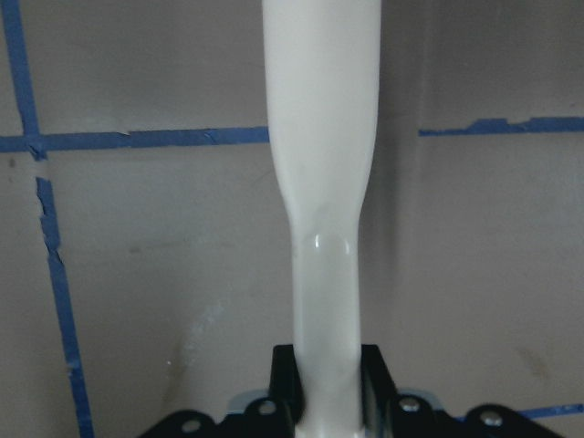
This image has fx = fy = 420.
What's the z-distance of the surface at [490, 413] from the camera?
A. 1.1 centimeters B. 2.3 centimeters C. 5.0 centimeters D. 10.5 centimeters
D.
What's the z-distance of the surface at [69, 253] from the camera?
A. 18.5 centimeters B. 27.6 centimeters
B.
Estimate the distance between the camera and the surface at [49, 142].
A. 25.8 centimeters B. 81.5 centimeters C. 55.6 centimeters D. 37.9 centimeters
A.
Where along the depth axis is the surface at [570, 89], counting from the camera?
A. 51.0 centimeters B. 27.9 centimeters
B.
How far off is the surface at [464, 197] from whoever took this picture?
A. 7.8 centimeters B. 4.1 centimeters C. 15.1 centimeters D. 29.0 centimeters
D.
How far away from the viewer does the surface at [464, 73] sit?
A. 27.0 centimeters B. 41.2 centimeters
A.
Estimate how far from the lens the surface at [28, 113] is.
A. 25.3 centimeters B. 13.6 centimeters
A.
